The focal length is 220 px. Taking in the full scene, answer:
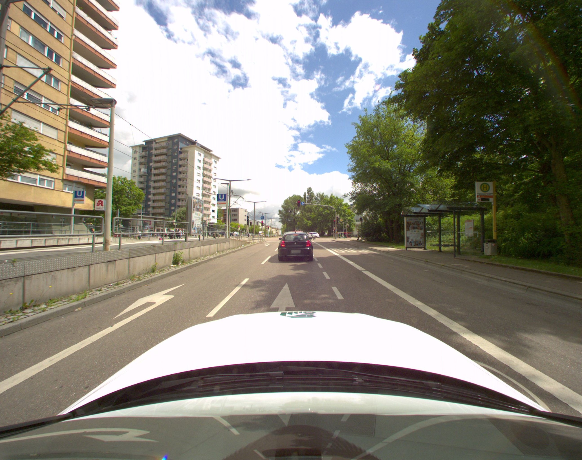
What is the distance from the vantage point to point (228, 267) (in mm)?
8845

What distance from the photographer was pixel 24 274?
390cm

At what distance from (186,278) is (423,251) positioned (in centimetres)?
1334

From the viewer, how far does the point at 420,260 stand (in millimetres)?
9656

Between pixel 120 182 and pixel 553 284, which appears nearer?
pixel 553 284

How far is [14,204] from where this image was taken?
23.6 m

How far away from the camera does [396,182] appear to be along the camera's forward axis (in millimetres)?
20339

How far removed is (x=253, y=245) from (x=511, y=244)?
738 inches

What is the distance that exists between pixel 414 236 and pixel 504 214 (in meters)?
7.31

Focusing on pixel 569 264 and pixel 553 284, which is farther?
pixel 569 264

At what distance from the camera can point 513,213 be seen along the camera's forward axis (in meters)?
15.3

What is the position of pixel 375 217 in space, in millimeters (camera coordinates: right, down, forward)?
(10085, -1336, 27307)

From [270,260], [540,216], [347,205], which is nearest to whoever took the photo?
[270,260]

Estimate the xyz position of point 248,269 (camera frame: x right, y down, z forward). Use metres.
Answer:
(-1.78, 1.54, 8.40)

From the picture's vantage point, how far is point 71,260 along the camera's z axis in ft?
15.5

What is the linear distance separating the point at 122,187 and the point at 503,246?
160ft

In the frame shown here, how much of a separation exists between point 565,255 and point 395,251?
6356 millimetres

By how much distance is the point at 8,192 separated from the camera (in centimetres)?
2040

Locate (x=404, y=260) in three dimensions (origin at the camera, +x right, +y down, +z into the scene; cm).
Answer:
(530, 151, 1055)

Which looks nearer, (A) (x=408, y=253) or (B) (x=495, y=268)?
(B) (x=495, y=268)

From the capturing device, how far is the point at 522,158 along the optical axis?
10858 millimetres

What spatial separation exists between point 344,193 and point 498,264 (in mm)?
15150

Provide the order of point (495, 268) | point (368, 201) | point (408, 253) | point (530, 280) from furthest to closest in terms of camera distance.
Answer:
point (368, 201), point (408, 253), point (495, 268), point (530, 280)
